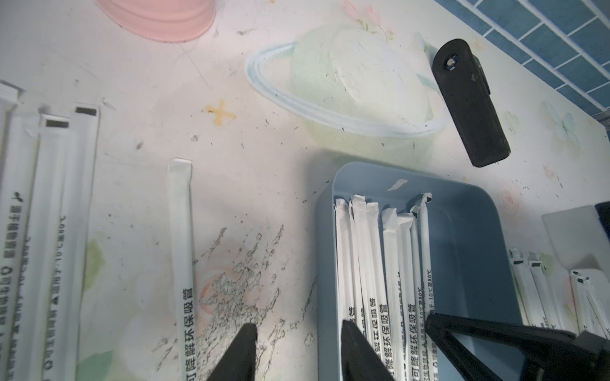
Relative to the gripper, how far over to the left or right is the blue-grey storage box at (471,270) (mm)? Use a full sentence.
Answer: Measured left/right from the fingertips, the blue-grey storage box at (471,270) sits 180 millimetres to the right.
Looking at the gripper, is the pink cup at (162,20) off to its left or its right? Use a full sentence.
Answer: From the hand's current position, the pink cup at (162,20) is to the left.
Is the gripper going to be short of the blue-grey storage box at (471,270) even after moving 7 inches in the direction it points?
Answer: No.
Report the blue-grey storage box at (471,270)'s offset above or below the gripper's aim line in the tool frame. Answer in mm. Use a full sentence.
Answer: For the arm to point straight at the blue-grey storage box at (471,270), its up/down shift in the gripper's frame is 70 millimetres down.
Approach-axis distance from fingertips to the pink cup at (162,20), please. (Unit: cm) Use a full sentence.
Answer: The approach-axis offset between the TCP and the pink cup at (162,20) is 13.8 centimetres.
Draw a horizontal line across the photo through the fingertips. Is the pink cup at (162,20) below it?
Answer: No.
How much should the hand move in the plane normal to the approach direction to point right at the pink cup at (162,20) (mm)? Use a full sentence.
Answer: To line the gripper up with the pink cup at (162,20) in its own frame, it should move 101 millimetres to the left and 130 millimetres up.
